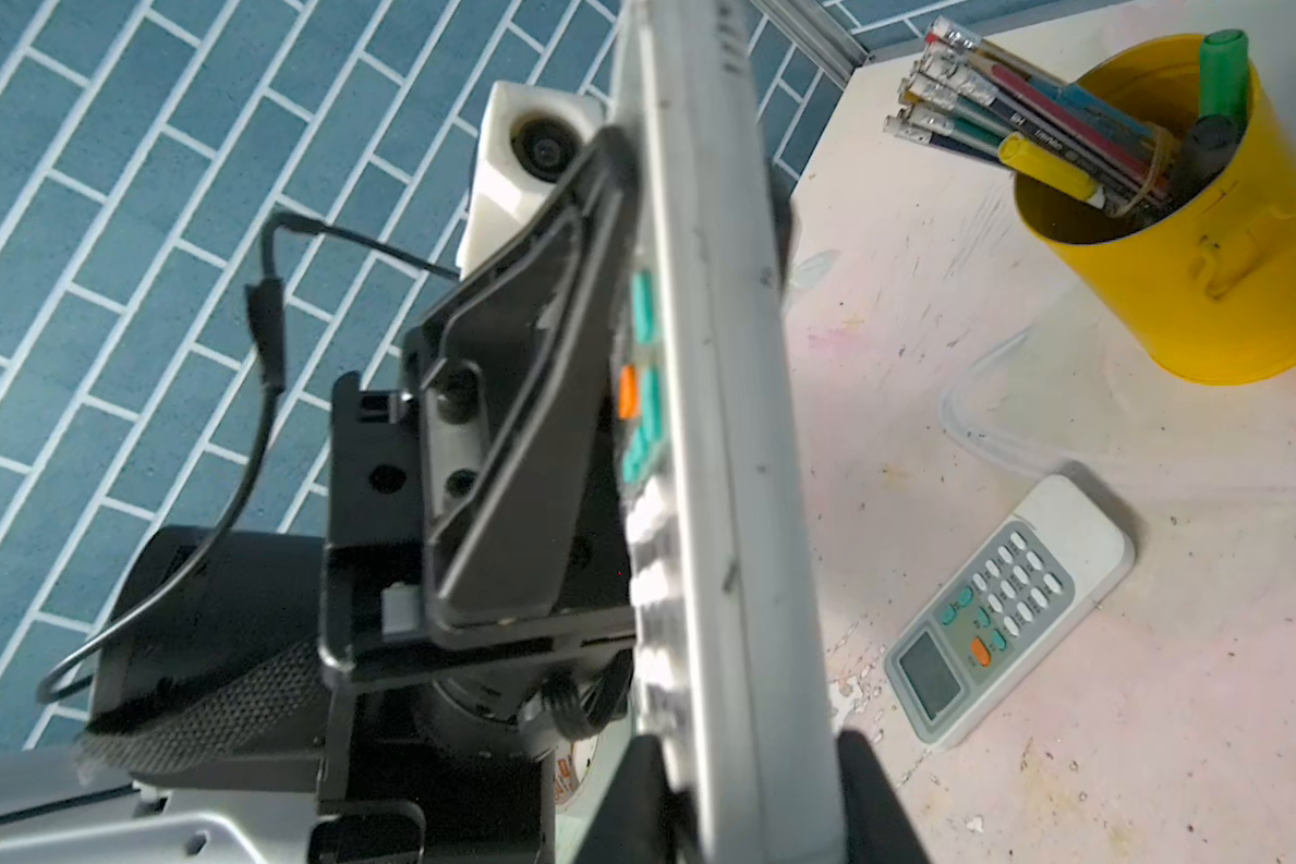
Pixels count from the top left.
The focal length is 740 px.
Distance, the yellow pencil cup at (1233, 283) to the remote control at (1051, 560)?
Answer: 0.141 meters
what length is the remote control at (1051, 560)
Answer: 0.134 meters
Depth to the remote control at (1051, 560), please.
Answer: 0.349 meters
